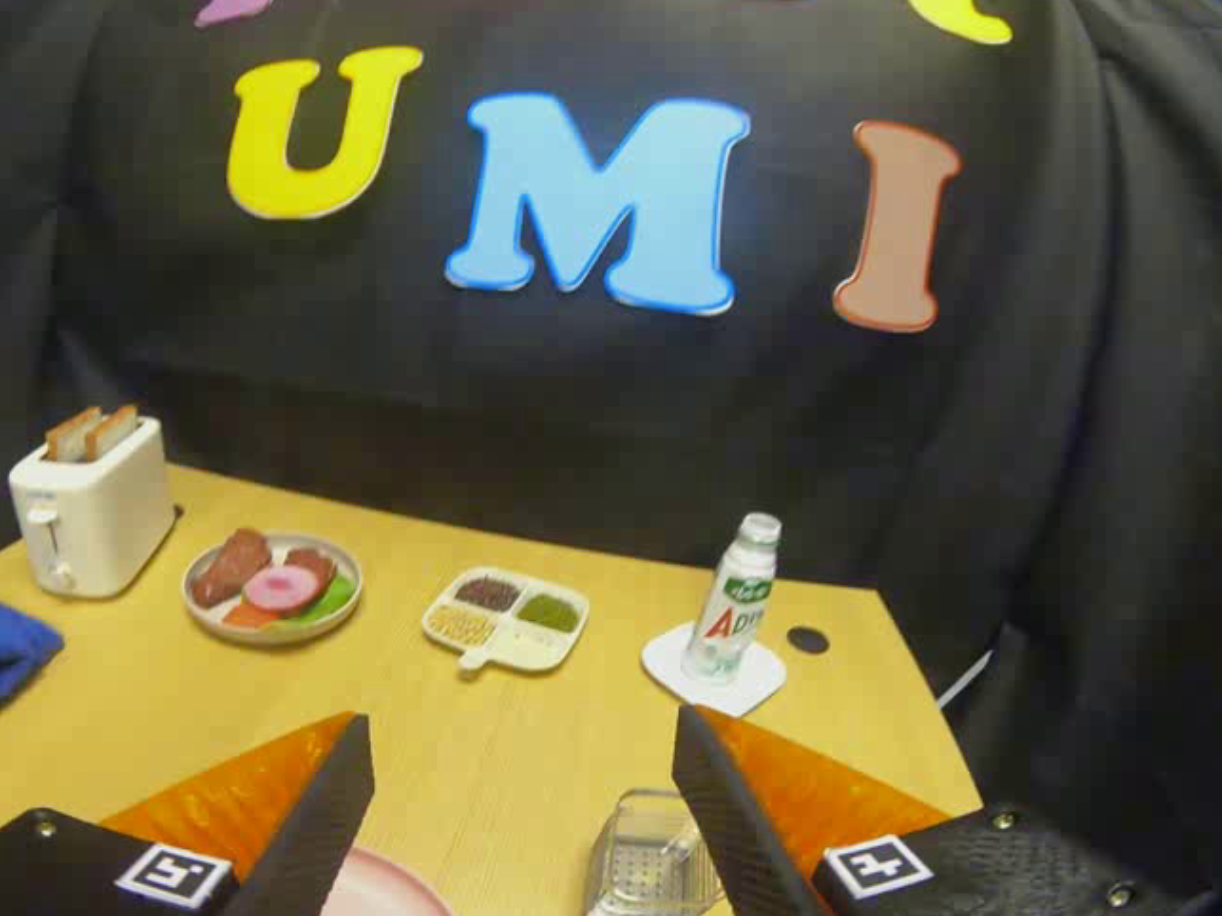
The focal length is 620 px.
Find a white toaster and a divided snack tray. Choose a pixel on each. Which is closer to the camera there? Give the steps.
White toaster: at (95, 506), depth ≈ 54.2 cm
Divided snack tray: at (483, 626), depth ≈ 62.5 cm
Compare the depths: 54.2 < 62.5
Closer to the camera: white toaster
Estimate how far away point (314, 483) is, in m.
0.936
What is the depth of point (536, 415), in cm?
82.8
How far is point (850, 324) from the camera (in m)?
0.703
